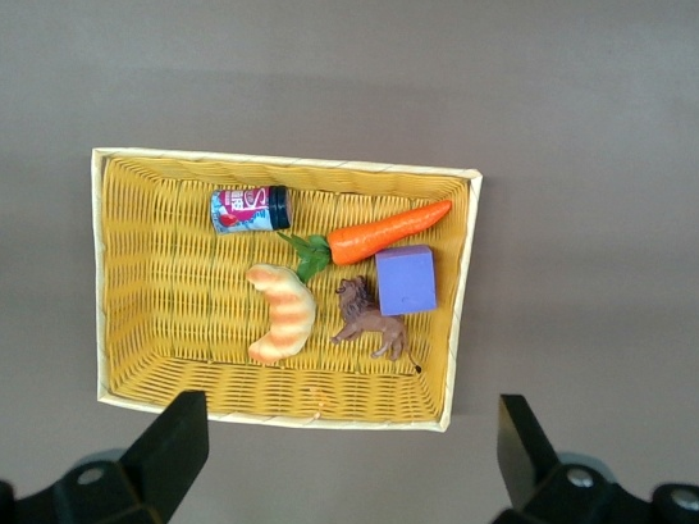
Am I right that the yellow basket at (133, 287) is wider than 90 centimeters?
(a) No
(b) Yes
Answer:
(a)
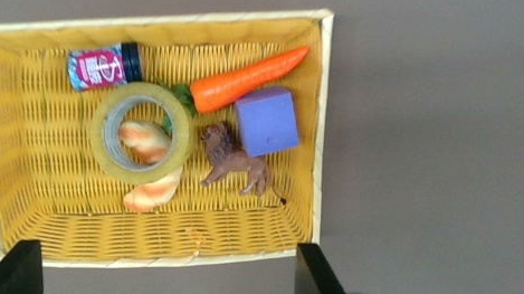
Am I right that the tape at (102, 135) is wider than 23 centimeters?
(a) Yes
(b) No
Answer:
(b)
